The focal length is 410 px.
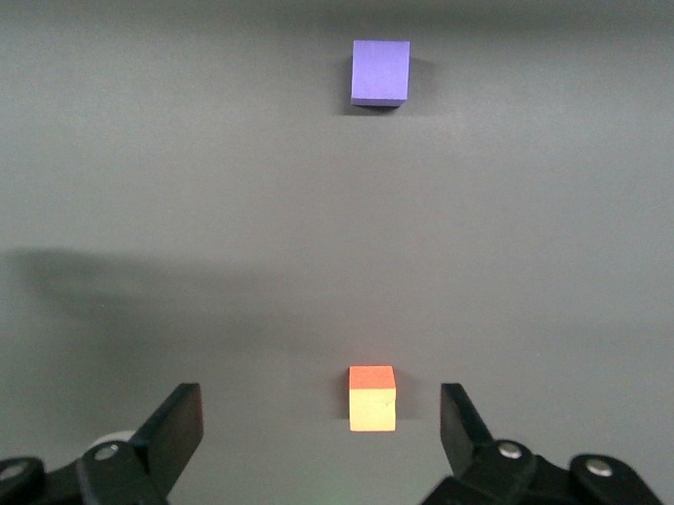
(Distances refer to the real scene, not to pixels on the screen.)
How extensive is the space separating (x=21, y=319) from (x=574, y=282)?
782 mm

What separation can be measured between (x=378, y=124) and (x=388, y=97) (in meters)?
0.063

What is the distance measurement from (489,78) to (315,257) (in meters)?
0.313

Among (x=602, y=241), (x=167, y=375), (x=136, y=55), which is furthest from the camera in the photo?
(x=167, y=375)

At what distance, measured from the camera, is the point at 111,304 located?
0.576m

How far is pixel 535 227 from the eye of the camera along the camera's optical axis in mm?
534

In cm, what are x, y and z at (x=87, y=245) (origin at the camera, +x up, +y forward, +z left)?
(1.2, 55.8, 34.8)

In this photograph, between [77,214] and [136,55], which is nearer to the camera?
[136,55]

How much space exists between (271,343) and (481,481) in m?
0.511

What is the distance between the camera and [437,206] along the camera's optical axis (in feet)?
1.746

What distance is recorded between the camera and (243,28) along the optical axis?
49.2 cm

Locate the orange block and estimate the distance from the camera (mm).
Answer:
(372, 399), 531 mm

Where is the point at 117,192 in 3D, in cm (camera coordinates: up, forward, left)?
(8.3, 54.0, 29.7)

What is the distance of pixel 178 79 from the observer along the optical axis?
507mm

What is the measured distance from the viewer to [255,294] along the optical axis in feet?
1.856

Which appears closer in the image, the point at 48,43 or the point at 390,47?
the point at 390,47

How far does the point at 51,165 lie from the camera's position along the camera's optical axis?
53.5 centimetres

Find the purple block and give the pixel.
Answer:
[380, 72]

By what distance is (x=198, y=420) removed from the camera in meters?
0.155
